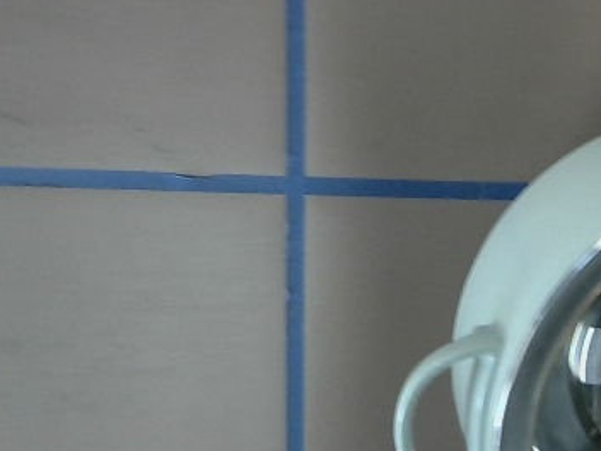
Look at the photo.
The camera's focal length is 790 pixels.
- Find the depth of pixel (33, 426). Answer in mm.
- 461 millimeters.
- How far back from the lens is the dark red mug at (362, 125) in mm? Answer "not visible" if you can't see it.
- not visible
- Point to the pot, then give the depth in mm. Answer "not visible" if you can't see it.
- (565, 250), 287 millimeters
- Camera-to-pixel (222, 207) range in mm?
- 422 millimeters.
